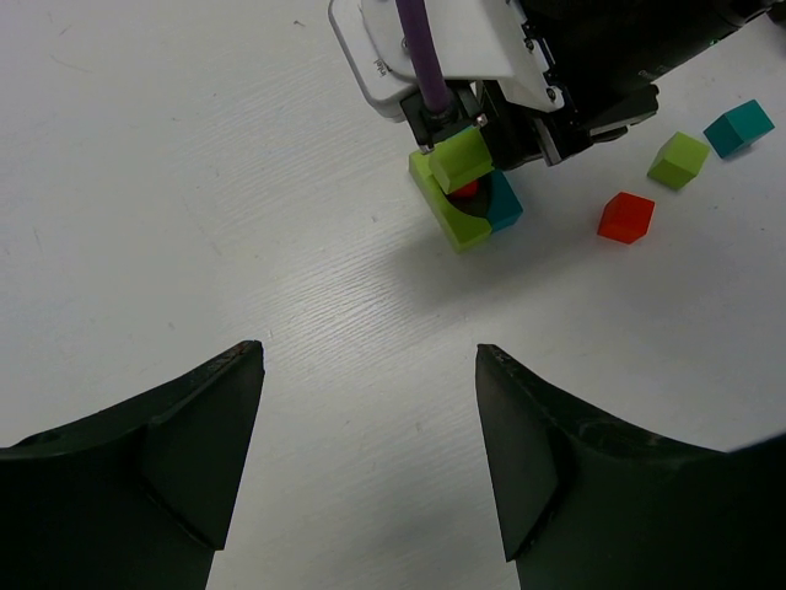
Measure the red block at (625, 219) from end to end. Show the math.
True size ≈ 3.3 cm
Endpoints: (619, 241), (633, 195)
Apparent size = √((633 − 619)² + (241 − 195)²) = 48 px
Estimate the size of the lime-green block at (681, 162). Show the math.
True size ≈ 2.9 cm
Endpoints: (660, 151), (699, 171)
Apparent size = √((699 − 660)² + (171 − 151)²) = 44 px
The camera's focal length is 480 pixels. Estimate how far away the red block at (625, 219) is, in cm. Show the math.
Depth = focal length × true size / apparent size = 480 × 3.3 / 48 = 33.0 cm
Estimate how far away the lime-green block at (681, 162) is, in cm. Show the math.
Depth = focal length × true size / apparent size = 480 × 2.9 / 44 = 31.6 cm
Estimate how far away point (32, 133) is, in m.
0.386
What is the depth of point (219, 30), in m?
0.393
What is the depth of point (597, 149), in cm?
35.9
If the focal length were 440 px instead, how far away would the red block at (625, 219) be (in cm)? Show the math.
Depth = focal length × true size / apparent size = 440 × 3.3 / 48 = 30.2 cm
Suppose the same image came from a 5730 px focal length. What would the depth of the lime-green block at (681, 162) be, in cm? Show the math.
Depth = focal length × true size / apparent size = 5730 × 2.9 / 44 = 377.7 cm
